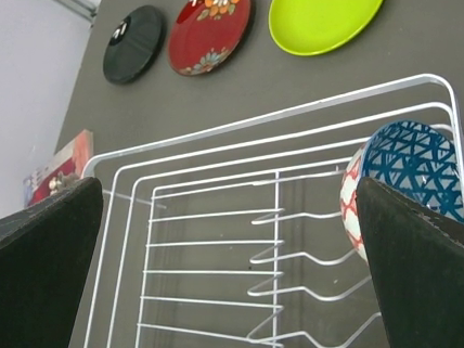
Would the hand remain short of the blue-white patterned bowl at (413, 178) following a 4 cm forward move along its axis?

yes

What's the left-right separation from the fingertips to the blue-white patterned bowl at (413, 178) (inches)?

5.2 in right

